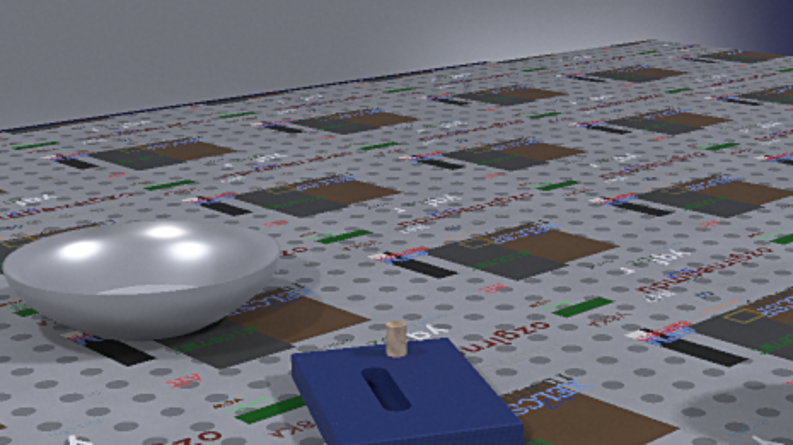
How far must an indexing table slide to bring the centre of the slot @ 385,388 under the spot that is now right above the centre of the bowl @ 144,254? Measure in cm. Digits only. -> 15.1
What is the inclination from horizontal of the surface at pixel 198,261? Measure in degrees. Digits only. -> 41
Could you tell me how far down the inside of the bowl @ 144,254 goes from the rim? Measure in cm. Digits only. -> 2.4
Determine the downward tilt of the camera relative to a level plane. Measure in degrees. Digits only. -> 15
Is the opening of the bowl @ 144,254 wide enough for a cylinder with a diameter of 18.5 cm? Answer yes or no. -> no
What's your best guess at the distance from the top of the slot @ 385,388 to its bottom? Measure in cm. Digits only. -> 0.7
